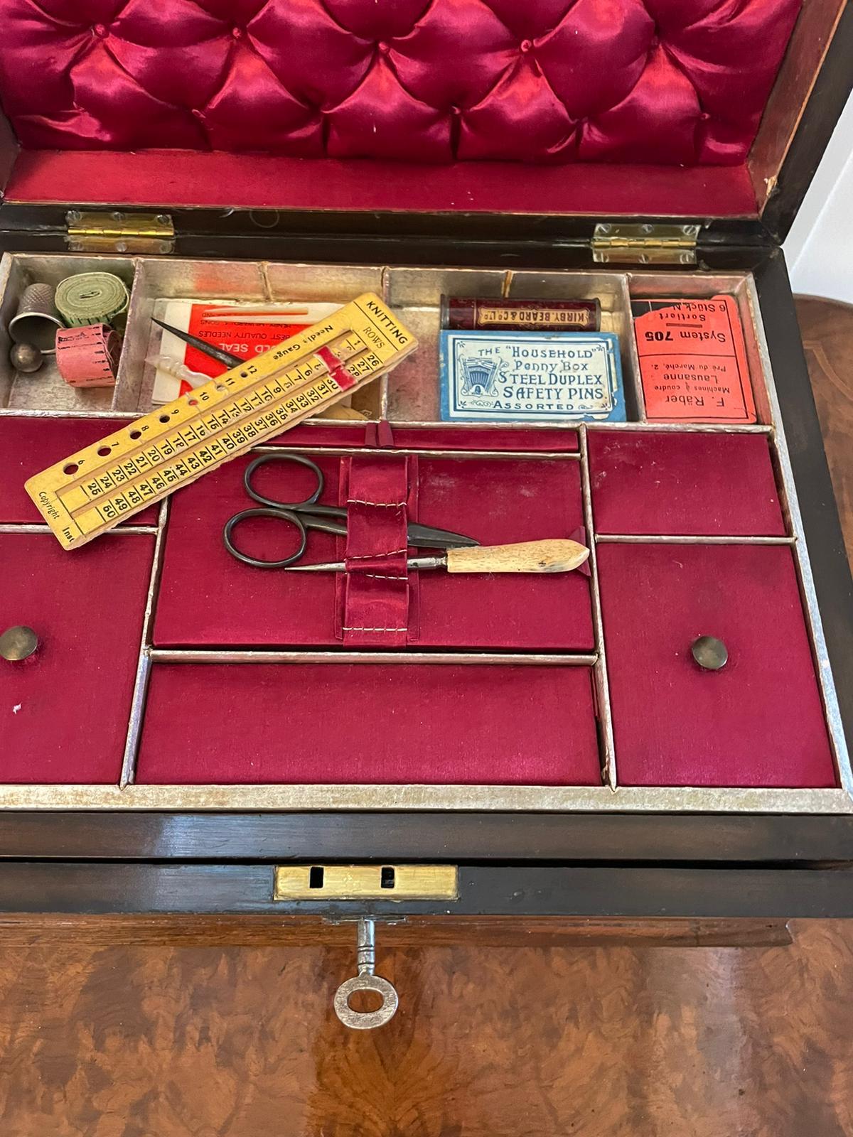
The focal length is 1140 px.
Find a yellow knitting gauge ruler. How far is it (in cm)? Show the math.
Location: (220, 422)
Endpoints: (43, 514), (397, 323)
Size in pixels = √((397 - 43)² + (514 - 323)²) = 402 px
Actual size ≈ 13.0 cm
Depth = focal length × actual size / size in pixels = 1140 × 13.0 / 402 = 36.9 cm
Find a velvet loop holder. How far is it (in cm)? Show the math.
Location: (377, 549)
Endpoints: (372, 645), (381, 456)
Size in pixels = √((381 - 372)² + (645 - 456)²) = 189 px
Actual size ≈ 5.8 cm
Depth = focal length × actual size / size in pixels = 1140 × 5.8 / 189 = 35.0 cm
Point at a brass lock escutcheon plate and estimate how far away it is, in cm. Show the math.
Location: (367, 882)
Endpoints: (276, 882), (458, 880)
Size in pixels = √((458 - 276)² + (882 - 880)²) = 182 px
Actual size ≈ 5.1 cm
Depth = focal length × actual size / size in pixels = 1140 × 5.1 / 182 = 31.9 cm
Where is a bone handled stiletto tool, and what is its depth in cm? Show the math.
Location: (492, 558)
Endpoints: (284, 570), (587, 554)
Size in pixels = √((587 - 284)² + (570 - 554)²) = 303 px
Actual size ≈ 9.3 cm
Depth = focal length × actual size / size in pixels = 1140 × 9.3 / 303 = 35.0 cm
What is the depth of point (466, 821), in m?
0.326
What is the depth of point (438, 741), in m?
0.338
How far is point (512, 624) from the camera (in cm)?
35.3
